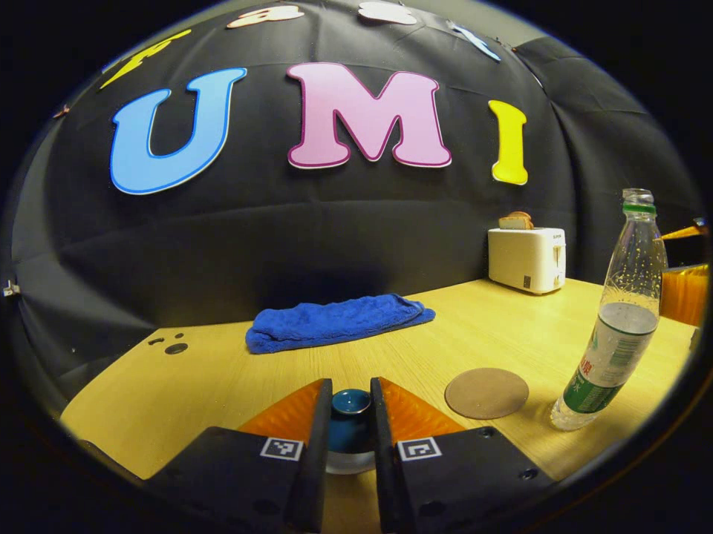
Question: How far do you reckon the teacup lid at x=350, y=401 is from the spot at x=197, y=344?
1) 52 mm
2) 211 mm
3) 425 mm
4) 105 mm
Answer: 3)

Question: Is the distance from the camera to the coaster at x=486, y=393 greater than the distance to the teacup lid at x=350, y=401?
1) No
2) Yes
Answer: 2)

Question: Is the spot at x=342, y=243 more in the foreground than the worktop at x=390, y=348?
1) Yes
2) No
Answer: 2)

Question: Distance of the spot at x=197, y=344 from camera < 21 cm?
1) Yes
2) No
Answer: 2)

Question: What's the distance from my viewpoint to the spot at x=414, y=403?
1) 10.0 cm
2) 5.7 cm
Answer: 1)

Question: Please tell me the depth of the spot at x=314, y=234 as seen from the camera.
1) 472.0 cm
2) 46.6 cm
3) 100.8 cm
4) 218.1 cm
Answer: 2)

